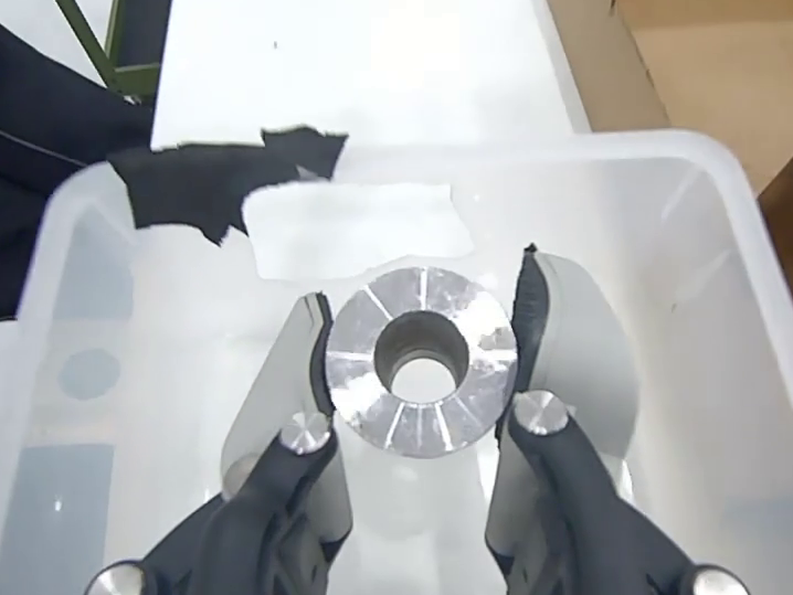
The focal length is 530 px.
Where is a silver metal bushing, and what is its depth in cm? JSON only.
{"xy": [418, 311], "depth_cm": 11.4}
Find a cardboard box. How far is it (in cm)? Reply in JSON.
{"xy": [747, 12], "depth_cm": 32.0}
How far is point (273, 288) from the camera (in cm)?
20.7
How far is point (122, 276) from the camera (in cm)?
17.0
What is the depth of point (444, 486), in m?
0.204
